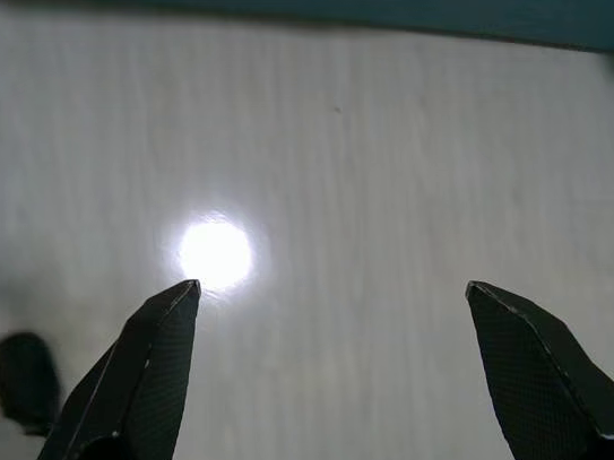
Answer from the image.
* **camera depth of the spot at (486, 359):** 0.103 metres.
* **Distance (the spot at (559, 150), the spot at (238, 218)):** 0.641 metres.
* **the spot at (537, 87) vs the spot at (136, 332) farther:** The spot at (537, 87).
* **sensor-to-spot at (238, 218) distance:** 0.628 metres.
* **the spot at (486, 359) ↔ the spot at (260, 219) distance:** 0.549 metres.
* **farther from viewpoint the spot at (559, 150) vs the spot at (260, 219):** The spot at (559, 150).
